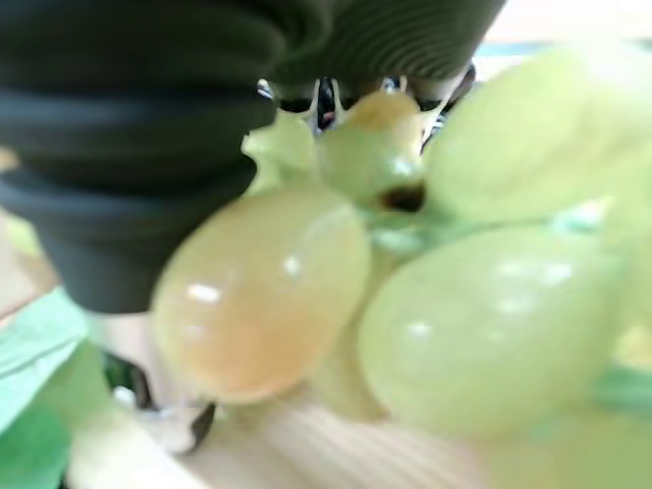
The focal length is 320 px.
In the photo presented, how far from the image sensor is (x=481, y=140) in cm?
8.0

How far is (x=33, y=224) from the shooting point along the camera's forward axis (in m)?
0.063

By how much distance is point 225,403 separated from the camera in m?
0.106

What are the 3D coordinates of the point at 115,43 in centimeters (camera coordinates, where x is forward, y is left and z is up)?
(4.5, 2.8, 3.0)

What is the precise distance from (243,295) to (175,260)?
0.019 metres

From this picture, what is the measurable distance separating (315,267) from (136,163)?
41 mm

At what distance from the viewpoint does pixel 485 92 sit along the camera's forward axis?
3.10 inches

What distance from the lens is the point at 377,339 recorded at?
0.260ft

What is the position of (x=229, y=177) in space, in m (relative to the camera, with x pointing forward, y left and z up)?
(0.070, 0.018, 0.018)

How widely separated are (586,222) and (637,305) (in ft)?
0.066

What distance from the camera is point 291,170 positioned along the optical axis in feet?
0.349

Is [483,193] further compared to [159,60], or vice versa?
[483,193]

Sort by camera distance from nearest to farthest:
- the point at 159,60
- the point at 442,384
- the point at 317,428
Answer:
the point at 159,60 → the point at 442,384 → the point at 317,428

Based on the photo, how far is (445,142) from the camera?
8.6 centimetres

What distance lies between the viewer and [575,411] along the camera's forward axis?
7.2 centimetres

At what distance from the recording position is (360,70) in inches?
3.96

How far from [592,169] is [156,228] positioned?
96 millimetres

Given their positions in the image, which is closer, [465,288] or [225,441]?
[465,288]

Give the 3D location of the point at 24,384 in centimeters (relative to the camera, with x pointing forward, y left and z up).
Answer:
(12.5, 11.4, -4.9)

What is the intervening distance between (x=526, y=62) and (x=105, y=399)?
0.622 ft

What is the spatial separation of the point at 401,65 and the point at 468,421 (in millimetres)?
99

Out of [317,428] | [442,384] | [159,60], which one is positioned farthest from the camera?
[317,428]
